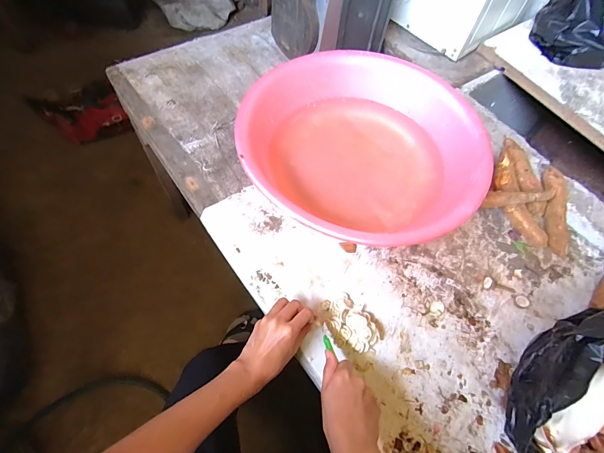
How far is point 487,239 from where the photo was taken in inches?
23.50

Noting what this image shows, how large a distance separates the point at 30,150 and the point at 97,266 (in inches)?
22.59

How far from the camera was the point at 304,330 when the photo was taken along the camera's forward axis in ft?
1.53

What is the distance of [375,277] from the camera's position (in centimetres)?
54.3

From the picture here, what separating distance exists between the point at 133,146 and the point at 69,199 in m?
0.32

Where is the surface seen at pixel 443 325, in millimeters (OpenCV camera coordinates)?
(221, 154, 512)

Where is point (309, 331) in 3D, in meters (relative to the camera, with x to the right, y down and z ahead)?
(0.011, 0.157, 0.488)

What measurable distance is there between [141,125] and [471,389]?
752mm

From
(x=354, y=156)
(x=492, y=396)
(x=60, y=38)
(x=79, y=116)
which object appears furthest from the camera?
(x=60, y=38)

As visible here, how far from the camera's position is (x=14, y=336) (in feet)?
3.06

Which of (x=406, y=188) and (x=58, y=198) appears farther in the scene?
(x=58, y=198)

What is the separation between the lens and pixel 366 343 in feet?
1.57

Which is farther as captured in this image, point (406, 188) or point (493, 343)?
point (406, 188)

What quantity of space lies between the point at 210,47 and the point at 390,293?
71.7cm

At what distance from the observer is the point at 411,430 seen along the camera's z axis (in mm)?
441

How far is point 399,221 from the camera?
57.7 cm

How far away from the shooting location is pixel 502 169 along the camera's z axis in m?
0.63

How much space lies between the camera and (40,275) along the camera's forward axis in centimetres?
108.5

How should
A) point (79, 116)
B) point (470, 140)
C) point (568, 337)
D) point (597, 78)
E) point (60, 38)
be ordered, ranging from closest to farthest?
point (568, 337) → point (470, 140) → point (597, 78) → point (79, 116) → point (60, 38)

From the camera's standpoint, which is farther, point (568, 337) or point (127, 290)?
point (127, 290)

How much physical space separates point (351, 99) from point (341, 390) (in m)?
0.55

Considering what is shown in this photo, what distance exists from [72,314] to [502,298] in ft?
3.93

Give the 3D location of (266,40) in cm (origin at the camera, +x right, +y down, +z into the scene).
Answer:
(-8.9, -47.1, 83.1)
